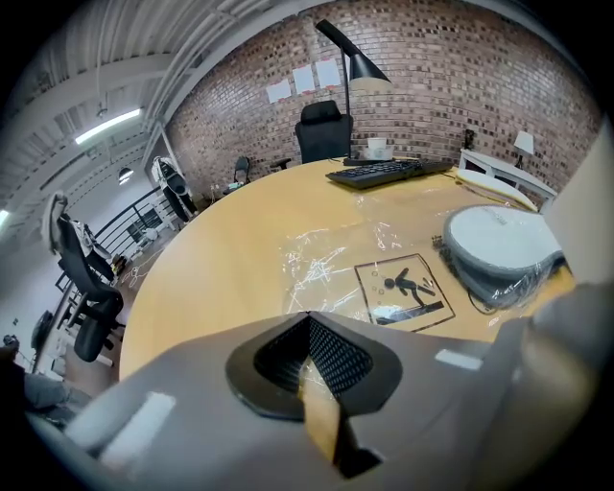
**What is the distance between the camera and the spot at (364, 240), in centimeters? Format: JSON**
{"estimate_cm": 16.5}

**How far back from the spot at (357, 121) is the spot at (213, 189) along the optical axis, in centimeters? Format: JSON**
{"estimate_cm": 170.7}

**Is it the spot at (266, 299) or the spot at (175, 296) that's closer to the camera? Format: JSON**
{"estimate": "spot at (266, 299)"}

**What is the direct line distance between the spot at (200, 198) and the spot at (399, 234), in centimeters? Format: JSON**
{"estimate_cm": 441.5}

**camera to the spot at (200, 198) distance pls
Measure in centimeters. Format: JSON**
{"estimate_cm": 326.3}

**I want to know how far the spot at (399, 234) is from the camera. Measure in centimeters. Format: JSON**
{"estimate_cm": 15.9}

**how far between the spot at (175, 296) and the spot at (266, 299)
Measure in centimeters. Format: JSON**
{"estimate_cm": 14.6}

